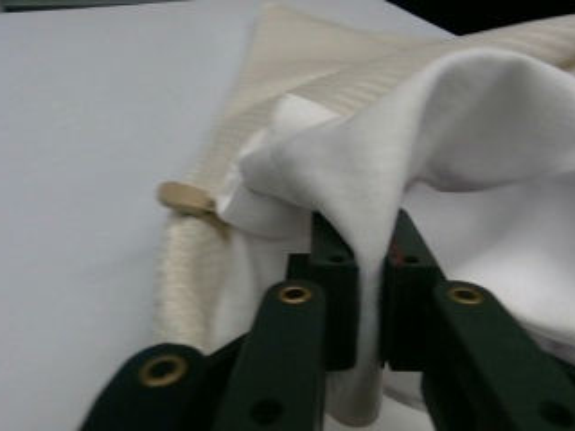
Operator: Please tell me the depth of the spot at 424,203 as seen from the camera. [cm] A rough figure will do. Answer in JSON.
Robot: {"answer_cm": 13}
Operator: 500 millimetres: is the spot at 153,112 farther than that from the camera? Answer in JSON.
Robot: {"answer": false}
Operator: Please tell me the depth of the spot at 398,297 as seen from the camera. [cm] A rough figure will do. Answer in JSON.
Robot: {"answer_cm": 8}
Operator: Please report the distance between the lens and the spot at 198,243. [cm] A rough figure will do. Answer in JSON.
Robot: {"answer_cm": 13}
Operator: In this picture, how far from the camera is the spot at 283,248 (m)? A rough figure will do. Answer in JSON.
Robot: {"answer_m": 0.13}
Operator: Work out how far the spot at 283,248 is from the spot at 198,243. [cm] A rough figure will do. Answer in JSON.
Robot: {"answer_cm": 3}
